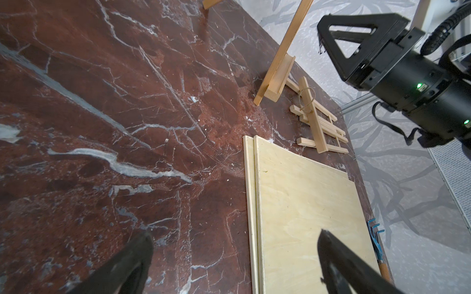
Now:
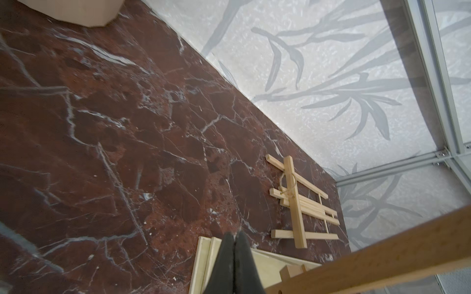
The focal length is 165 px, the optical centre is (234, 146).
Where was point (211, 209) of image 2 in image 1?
[247, 117]
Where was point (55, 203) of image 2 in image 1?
[124, 94]
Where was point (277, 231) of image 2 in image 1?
[302, 139]
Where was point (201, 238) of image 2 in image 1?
[245, 136]
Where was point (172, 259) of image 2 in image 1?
[227, 150]
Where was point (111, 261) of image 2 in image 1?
[182, 145]
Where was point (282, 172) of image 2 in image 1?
[297, 94]
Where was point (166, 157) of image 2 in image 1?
[199, 67]
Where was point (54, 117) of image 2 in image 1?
[92, 15]
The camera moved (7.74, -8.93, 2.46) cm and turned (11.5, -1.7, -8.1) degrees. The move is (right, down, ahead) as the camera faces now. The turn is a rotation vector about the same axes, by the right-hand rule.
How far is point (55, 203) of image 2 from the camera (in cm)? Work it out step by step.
Match in image 1: (124, 94)
Lens distortion: small
Corrected for the turn = (124, 94) rotated by (-11.5, 1.7, 8.1) degrees = (142, 116)
Shift in x = 142 − 55 = 87 px
Pixels from centre = 142 − 234 = -92 px
Depth = (focal length × move right − pixels from centre × move ahead) / shift = (165 × 7.74 − (-92) × 2.46) / 87 = (1277.1 − (-226.32)) / 87 = 1503.42 / 87 = 17.3 cm
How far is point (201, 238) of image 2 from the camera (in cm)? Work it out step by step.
Match in image 1: (245, 136)
Lens distortion: small, but non-square pixels can throw off triangulation
Estimated depth ≈ 25.7 cm
